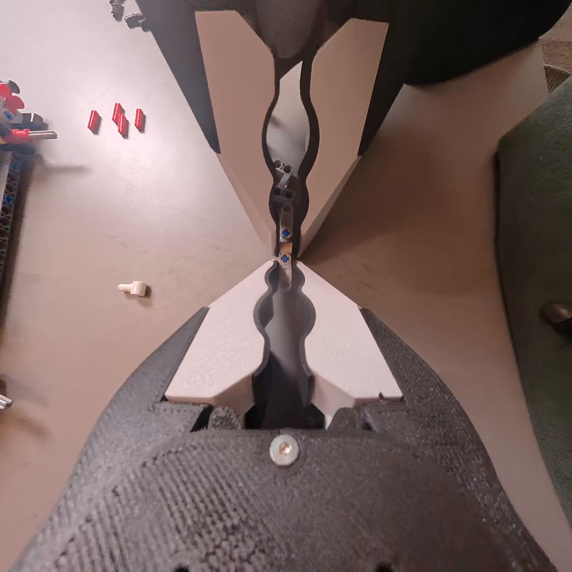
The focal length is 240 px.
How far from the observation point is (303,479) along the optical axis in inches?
1.81

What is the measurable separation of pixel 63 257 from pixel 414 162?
0.827 feet

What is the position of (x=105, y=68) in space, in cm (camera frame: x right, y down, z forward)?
(-14.3, -17.3, 19.1)

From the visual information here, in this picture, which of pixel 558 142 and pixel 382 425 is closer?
pixel 382 425

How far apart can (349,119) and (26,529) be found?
25.5 cm

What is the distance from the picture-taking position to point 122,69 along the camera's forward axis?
19.1cm

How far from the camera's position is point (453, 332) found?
0.15m

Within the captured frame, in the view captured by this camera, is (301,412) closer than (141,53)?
Yes

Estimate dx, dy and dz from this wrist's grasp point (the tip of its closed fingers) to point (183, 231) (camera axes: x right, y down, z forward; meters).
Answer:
(-0.069, -0.023, 0.010)

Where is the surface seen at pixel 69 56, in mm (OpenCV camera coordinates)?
(-174, -184, 193)

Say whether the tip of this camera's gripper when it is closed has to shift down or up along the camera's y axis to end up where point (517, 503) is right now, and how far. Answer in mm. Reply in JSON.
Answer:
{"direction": "down", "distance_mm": 133}

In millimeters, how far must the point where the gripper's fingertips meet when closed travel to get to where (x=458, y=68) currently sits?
208

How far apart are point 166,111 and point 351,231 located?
6.59 inches

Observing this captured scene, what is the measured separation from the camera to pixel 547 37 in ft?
3.64

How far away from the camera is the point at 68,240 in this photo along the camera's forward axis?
16.0cm

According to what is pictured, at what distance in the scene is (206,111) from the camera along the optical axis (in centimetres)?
9.2

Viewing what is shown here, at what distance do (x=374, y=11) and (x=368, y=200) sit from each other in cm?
10.0

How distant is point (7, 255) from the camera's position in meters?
0.16

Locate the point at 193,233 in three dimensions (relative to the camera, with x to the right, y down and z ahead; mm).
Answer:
(-63, -35, 163)

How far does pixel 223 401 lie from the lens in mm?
64

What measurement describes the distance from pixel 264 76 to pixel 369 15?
39mm

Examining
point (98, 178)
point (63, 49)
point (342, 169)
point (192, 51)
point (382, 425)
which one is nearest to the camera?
point (382, 425)

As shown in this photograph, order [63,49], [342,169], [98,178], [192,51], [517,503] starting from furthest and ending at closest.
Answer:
[63,49] > [98,178] > [517,503] > [342,169] > [192,51]

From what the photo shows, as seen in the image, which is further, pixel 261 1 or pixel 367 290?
pixel 367 290

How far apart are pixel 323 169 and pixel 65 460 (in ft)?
0.68

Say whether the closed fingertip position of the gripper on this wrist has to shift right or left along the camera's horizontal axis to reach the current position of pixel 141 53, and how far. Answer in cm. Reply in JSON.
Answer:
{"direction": "left", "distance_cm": 11.7}

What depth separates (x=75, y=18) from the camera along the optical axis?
0.20 m
